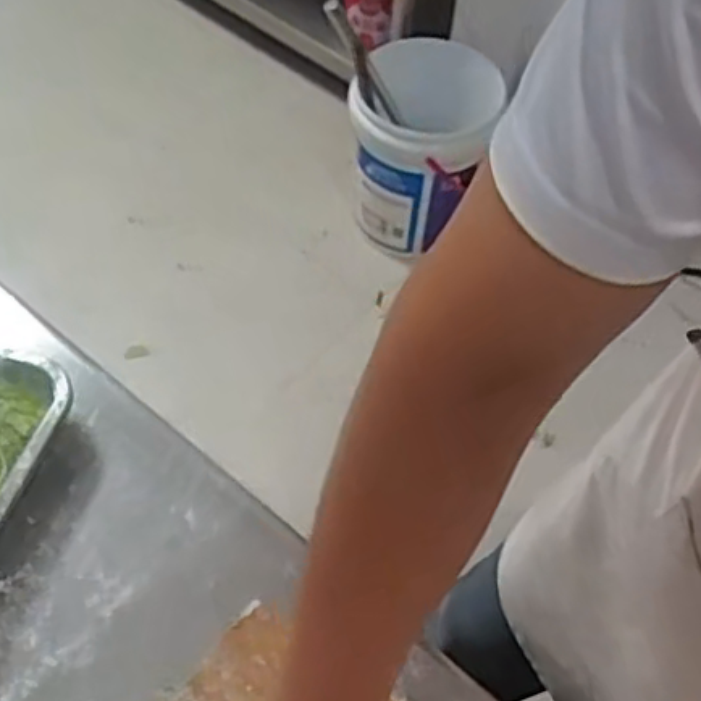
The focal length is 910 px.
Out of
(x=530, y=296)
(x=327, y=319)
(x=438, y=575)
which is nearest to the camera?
(x=530, y=296)

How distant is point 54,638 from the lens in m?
0.666

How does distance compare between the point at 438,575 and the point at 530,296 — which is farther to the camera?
the point at 438,575

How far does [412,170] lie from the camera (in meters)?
1.727

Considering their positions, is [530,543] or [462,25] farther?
[462,25]

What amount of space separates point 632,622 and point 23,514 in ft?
1.541

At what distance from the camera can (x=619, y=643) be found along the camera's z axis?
23.72 inches

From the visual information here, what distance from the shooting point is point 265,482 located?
5.889ft

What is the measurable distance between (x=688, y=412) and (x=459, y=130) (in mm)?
1237

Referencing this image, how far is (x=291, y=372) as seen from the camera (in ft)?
6.013

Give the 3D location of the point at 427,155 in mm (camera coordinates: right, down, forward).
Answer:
(140, -355, 1679)

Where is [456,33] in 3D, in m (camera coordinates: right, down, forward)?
(0.214, -0.641, 1.868)

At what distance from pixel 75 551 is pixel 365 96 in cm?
113.5

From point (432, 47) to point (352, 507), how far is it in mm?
1448

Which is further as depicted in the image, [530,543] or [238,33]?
[238,33]

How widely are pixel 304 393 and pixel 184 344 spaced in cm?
25.7

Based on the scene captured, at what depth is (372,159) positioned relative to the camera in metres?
1.773

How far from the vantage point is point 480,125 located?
164.4cm

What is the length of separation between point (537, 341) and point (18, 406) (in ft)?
1.642

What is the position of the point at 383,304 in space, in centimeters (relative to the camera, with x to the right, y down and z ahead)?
(6.8, -9.4, 188.6)

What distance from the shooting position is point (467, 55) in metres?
1.722

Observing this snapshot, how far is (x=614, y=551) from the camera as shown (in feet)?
1.912

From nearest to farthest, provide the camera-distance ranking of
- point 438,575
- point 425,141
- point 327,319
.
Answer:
point 438,575 < point 425,141 < point 327,319
